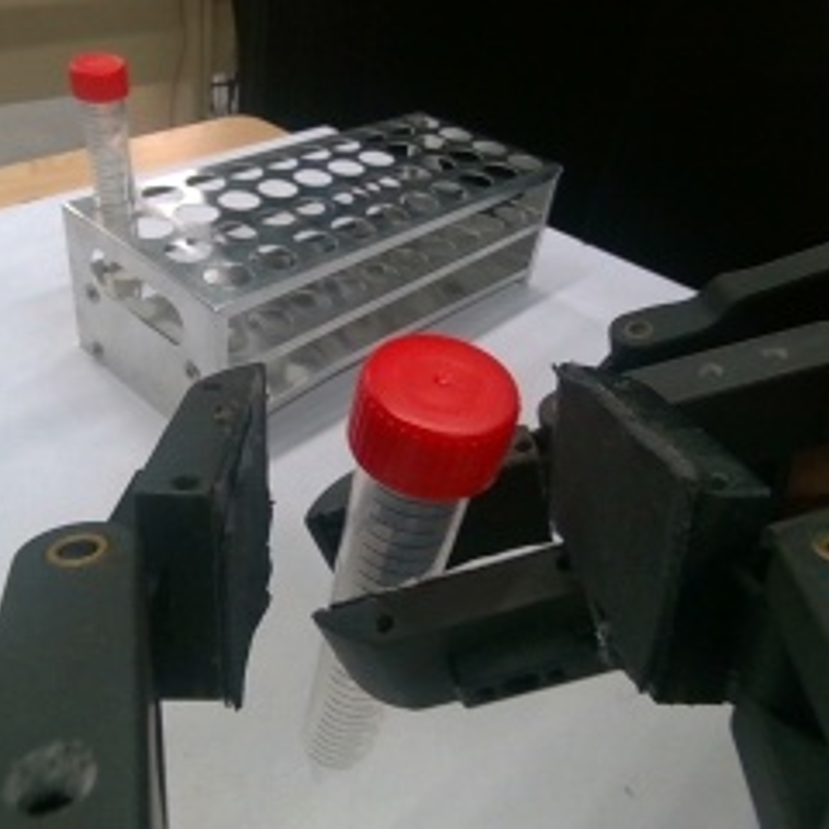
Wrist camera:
how wide would u say the red cap at [433, 409] is
a) 4.0 cm
b) 0.9 cm
c) 2.0 cm
Answer: c)
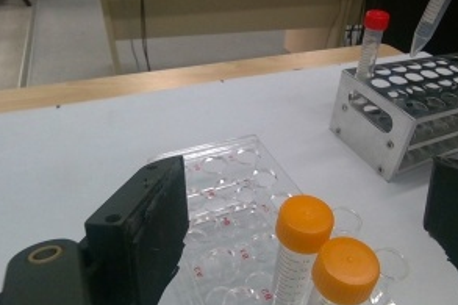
how wide would u say the orange cap at [346, 265] is
Answer: 1.9 cm
